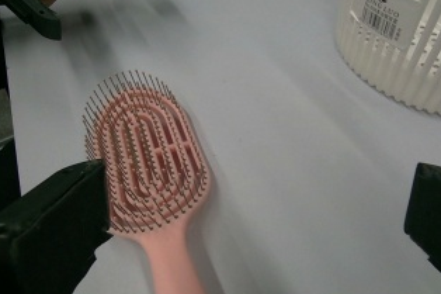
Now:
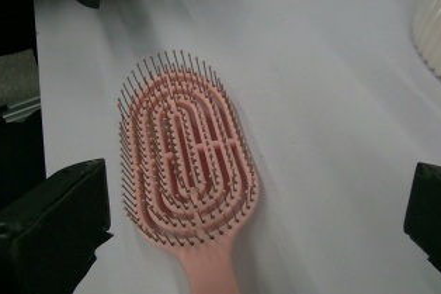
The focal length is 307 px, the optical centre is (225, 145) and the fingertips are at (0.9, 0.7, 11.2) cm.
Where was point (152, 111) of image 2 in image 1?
[114, 125]
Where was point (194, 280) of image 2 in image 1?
[154, 259]
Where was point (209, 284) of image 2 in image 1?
[167, 260]
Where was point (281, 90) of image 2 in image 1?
[229, 98]
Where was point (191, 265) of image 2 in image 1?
[151, 246]
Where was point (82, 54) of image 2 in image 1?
[49, 82]
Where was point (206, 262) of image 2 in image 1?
[164, 243]
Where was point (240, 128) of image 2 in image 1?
[193, 133]
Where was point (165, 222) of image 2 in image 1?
[128, 215]
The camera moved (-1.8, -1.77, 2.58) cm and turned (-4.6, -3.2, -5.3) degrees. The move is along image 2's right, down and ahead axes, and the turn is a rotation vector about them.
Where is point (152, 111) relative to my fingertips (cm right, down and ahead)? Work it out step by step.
Match in image 1: (114, 125)
Lens distortion: small
With the camera's turn undone = (114, 125) rotated by (4.6, 3.2, 5.3) degrees = (135, 91)
Parallax in y = 91 - 111 = -20 px
Pixels from centre = 91 - 145 = -54 px
Depth = (focal length * move down - pixels from centre * move ahead) / parallax = (307 * (-1.77) - (-54) * 2.58) / (-20) = (-543.39 - (-139.32)) / (-20) = -404.07 / (-20) = 20.2 cm
Right of the camera = (x - centre x) * depth / focal length = (152 - 225) * 20.2 / 307 = -4.8 cm
Down from the camera = (y - centre y) * depth / focal length = (111 - 145) * 20.2 / 307 = -2.2 cm
From the fingertips = (right, down, depth) - fingertips = (-4.8, -2.2, 20.2) - (0.9, 0.7, 11.2) = (-5.7, -2.9, 9.0) cm
Between the fingers? no
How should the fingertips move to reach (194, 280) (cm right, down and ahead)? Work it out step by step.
Match in image 1: (154, 259)
Lens distortion: small
With the camera's turn undone = (154, 259) rotated by (4.6, 3.2, 5.3) degrees = (165, 225)
Parallax in y = 225 - 280 = -55 px
Pixels from centre = 225 - 145 = 80 px
Depth = (focal length * move down - pixels from centre * move ahead) / parallax = (307 * (-1.77) - 80 * 2.58) / (-55) = (-543.39 - 206.4) / (-55) = -749.79 / (-55) = 13.6 cm
Right of the camera = (x - centre x) * depth / focal length = (194 - 225) * 13.6 / 307 = -1.4 cm
Down from the camera = (y - centre y) * depth / focal length = (280 - 145) * 13.6 / 307 = 6.0 cm
From the fingertips = (right, down, depth) - fingertips = (-1.4, 6.0, 13.6) - (0.9, 0.7, 11.2) = (-2.3, 5.3, 2.4) cm
Between the fingers? no
